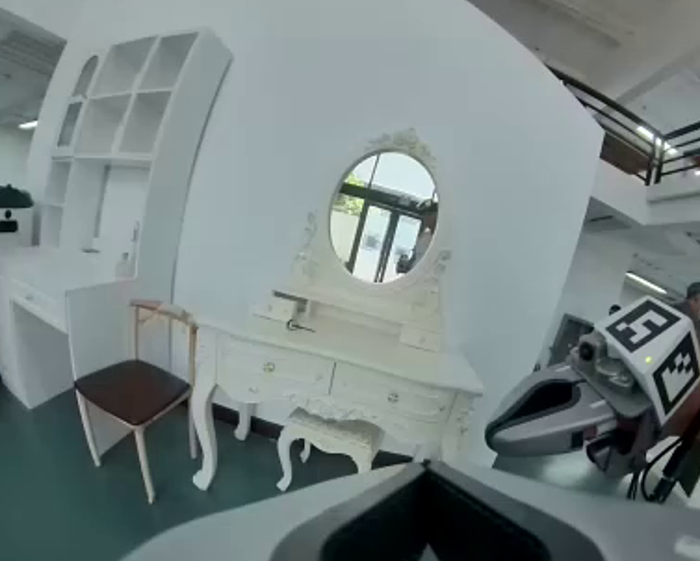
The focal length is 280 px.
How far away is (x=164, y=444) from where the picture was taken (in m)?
1.25

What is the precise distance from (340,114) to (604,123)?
3.57 metres

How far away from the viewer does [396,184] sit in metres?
1.32

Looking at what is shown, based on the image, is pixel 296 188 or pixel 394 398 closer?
pixel 394 398

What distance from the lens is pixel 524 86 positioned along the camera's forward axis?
1.17 m

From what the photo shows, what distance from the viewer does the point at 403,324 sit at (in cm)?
122.0

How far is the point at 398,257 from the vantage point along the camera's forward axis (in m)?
1.35

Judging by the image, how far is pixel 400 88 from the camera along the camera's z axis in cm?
124.4

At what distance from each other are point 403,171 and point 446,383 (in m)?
0.98

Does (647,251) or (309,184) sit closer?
(309,184)

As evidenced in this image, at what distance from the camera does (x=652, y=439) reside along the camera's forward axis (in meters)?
0.12

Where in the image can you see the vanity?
(342, 372)

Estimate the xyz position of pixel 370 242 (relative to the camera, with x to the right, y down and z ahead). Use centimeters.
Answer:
(9.5, -18.4, 136.0)

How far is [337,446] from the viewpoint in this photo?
965mm

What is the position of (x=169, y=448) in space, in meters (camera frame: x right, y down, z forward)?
(-0.994, 0.821, 1.243)

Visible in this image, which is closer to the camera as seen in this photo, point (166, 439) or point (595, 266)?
point (166, 439)

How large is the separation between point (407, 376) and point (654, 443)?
774 millimetres

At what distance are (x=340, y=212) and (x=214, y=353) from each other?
2.697 ft
